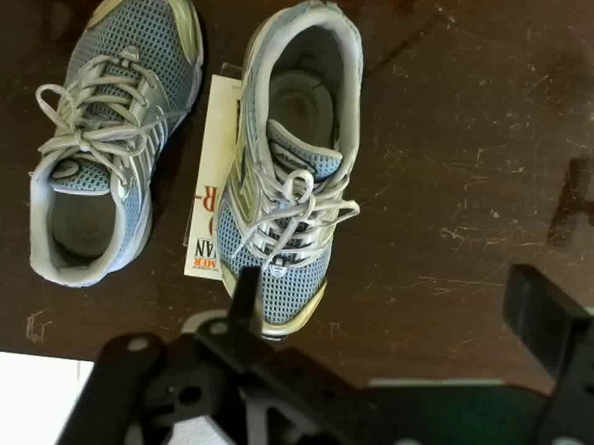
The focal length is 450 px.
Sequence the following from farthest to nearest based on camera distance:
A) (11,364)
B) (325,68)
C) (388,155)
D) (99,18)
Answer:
1. (11,364)
2. (388,155)
3. (99,18)
4. (325,68)

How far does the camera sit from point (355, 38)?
11.27 inches

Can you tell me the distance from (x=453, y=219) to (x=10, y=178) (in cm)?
43.9

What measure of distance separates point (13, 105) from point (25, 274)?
0.165 metres

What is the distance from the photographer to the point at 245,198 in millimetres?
339

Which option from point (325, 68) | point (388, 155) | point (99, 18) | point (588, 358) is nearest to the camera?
point (588, 358)

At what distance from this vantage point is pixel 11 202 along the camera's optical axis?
44.2cm

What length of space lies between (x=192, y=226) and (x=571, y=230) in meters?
0.393

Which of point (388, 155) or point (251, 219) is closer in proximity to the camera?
point (251, 219)

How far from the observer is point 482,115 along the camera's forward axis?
0.447 m

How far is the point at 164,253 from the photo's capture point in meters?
0.463

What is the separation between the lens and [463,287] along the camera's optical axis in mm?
491

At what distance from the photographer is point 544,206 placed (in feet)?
1.555

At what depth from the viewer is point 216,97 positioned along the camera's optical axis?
37.9cm

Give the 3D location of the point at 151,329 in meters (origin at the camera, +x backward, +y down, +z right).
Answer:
(-0.483, 0.113, -0.155)

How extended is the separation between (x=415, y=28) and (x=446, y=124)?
0.095 meters

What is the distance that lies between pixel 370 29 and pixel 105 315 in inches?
15.32

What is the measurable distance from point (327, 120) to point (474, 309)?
0.290 m

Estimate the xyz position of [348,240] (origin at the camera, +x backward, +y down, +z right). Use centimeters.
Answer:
(-47.1, 1.8, 5.3)

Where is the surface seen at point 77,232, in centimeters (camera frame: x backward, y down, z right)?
(-40.3, 0.9, -19.4)

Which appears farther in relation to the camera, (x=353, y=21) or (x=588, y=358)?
(x=353, y=21)

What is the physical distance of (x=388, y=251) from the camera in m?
0.476

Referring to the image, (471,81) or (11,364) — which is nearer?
(471,81)
